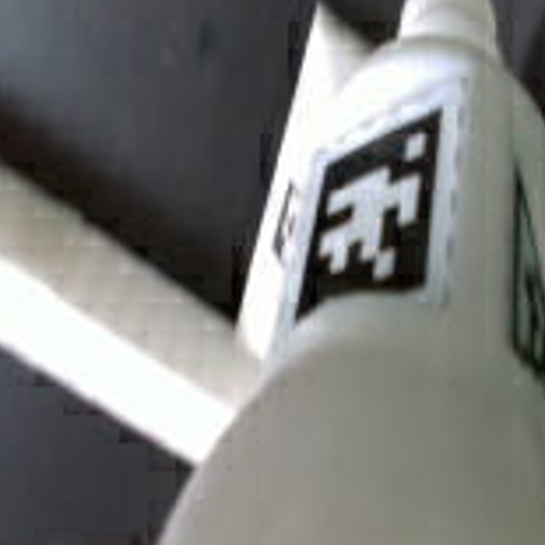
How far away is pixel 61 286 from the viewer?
8.26 inches

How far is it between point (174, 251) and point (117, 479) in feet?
0.272

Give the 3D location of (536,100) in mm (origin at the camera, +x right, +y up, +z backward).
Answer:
(93, 34, -191)

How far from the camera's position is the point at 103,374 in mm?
215

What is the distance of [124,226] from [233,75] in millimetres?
60

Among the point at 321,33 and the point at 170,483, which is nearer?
the point at 321,33

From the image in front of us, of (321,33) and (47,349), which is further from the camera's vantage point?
(47,349)

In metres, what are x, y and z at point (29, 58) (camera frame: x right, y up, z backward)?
(-0.087, 0.044, -0.212)

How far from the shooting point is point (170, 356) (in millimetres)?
215

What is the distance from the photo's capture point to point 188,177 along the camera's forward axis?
0.718 feet

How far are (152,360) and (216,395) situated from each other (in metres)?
0.025

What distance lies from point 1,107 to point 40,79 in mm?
18

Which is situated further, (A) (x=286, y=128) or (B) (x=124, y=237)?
(B) (x=124, y=237)

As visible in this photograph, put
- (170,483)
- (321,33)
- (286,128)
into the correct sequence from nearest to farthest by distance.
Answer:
1. (321,33)
2. (286,128)
3. (170,483)

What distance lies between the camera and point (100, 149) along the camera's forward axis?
0.220 m

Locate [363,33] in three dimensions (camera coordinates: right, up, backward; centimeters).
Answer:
(3.2, 4.7, -19.2)

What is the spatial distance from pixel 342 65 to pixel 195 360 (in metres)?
0.087

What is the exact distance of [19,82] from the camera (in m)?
0.216

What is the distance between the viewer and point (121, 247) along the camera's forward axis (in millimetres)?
233

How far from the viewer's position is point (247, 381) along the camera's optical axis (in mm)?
226

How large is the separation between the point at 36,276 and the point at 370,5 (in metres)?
0.130

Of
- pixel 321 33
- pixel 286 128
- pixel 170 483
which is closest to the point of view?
pixel 321 33

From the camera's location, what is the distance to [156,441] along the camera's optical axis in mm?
265
